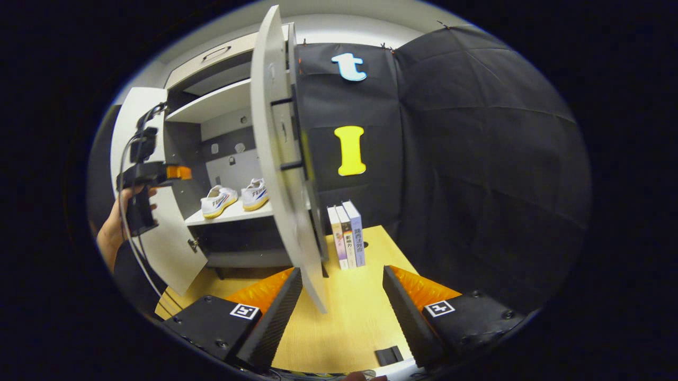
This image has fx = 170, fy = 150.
Of the two, the point at <420, 131> and the wooden table at pixel <344, 317>, the one nearest the camera is the wooden table at pixel <344, 317>.
Of the point at <429, 126> and the point at <335, 316>, the one with the larger depth is the point at <429, 126>.
Along the optical axis, the point at <397, 105> lies beyond the point at <208, 119> by 0.366 m.
